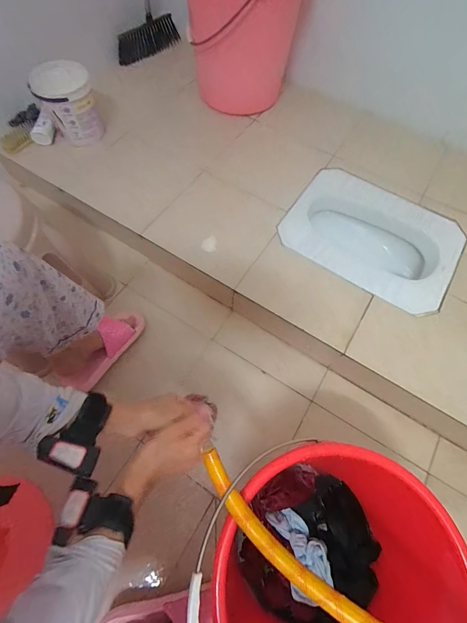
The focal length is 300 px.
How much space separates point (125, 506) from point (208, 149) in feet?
3.168

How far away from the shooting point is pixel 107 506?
0.360m

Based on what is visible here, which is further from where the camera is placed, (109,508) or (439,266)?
(439,266)

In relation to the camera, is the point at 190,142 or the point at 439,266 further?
the point at 190,142

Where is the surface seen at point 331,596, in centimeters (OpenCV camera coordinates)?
(11.5, 33.4, 35.5)

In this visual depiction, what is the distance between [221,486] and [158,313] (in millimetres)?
529

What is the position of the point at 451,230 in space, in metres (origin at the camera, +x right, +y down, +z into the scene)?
(0.619, -0.230, 0.859)

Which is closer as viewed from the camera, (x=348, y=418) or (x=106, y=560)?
(x=106, y=560)

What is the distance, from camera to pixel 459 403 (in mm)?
652

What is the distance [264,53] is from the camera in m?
0.960

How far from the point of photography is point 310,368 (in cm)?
78.2

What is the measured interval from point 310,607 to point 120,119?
1.251 m

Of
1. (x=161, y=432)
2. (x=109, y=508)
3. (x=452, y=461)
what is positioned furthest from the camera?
(x=452, y=461)

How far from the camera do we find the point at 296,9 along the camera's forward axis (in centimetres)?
86.2

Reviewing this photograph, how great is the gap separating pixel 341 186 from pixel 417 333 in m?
0.502

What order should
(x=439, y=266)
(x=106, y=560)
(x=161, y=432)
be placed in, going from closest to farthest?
(x=106, y=560), (x=161, y=432), (x=439, y=266)

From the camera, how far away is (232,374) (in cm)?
78.1

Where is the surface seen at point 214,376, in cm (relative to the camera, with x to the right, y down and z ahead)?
(-5.0, 16.7, 78.0)

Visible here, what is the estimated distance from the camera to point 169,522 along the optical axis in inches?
25.72

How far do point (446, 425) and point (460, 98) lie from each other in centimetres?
125.4

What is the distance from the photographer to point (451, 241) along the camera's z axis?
0.843m

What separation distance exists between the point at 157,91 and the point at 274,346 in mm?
911

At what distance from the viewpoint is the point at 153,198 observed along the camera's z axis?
0.924m
